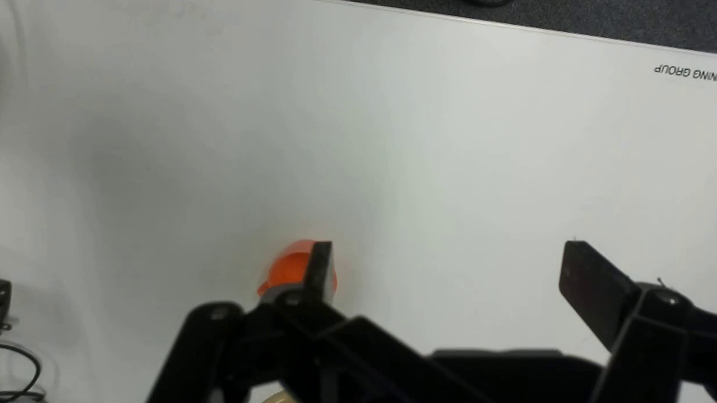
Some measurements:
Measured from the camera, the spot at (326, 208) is 37.6 centimetres away.
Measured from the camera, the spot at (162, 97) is 35.4 centimetres away.
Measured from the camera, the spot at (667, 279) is 39.6 centimetres away.
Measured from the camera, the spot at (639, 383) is 7.6 centimetres away.
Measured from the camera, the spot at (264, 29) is 32.5 centimetres away.
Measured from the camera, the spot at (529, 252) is 38.7 centimetres away.
